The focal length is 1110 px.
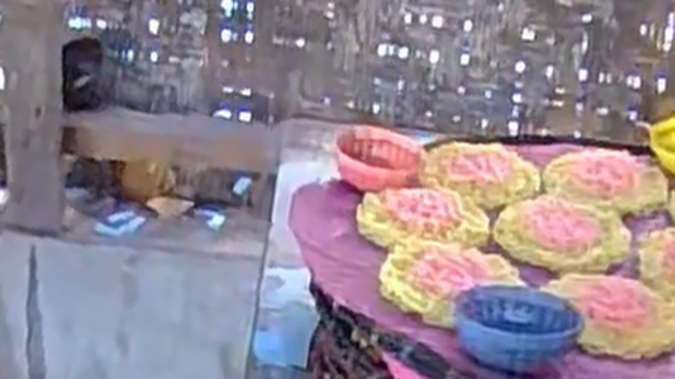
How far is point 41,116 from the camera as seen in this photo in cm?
129.6

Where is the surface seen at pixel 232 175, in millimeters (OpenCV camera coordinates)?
(-129, -18, 1354)

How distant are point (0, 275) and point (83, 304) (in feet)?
0.347

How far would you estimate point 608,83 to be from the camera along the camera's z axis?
53.13 inches

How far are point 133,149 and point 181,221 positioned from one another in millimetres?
107

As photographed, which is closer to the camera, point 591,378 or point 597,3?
point 591,378

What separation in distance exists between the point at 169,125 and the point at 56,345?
0.314 m

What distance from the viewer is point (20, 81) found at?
1307mm

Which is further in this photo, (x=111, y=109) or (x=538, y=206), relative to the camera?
(x=111, y=109)

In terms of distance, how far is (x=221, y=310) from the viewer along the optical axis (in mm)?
1295

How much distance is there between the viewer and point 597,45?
1.315 m

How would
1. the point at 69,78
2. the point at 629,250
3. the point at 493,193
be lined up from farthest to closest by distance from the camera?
the point at 69,78 → the point at 493,193 → the point at 629,250

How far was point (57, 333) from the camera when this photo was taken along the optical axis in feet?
4.524

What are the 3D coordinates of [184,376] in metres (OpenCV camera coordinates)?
(-0.189, 0.230, 1.364)

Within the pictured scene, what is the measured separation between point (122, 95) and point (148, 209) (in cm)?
14.7

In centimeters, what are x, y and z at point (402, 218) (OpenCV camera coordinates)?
(3.9, 1.8, 67.2)

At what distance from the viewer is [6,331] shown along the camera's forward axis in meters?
1.376

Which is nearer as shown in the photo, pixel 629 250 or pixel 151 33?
pixel 629 250

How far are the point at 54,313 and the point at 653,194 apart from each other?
0.863 m

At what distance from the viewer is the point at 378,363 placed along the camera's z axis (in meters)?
0.582

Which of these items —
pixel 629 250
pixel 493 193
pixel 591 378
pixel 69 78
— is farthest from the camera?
pixel 69 78

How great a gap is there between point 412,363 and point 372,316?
32mm

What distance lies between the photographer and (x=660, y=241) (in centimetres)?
66.1
